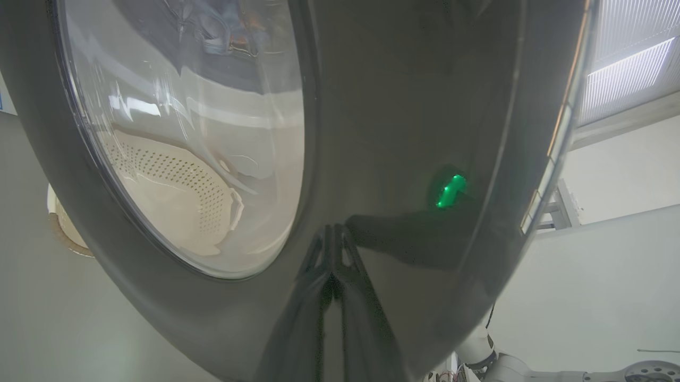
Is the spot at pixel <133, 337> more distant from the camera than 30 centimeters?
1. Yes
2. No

1

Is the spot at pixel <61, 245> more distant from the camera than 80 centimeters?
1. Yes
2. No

2

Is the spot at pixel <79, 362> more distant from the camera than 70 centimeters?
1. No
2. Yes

1

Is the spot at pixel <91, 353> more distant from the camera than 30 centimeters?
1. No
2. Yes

2

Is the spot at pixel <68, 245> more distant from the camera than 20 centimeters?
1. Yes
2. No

1

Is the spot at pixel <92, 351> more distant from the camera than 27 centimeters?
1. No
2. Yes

2

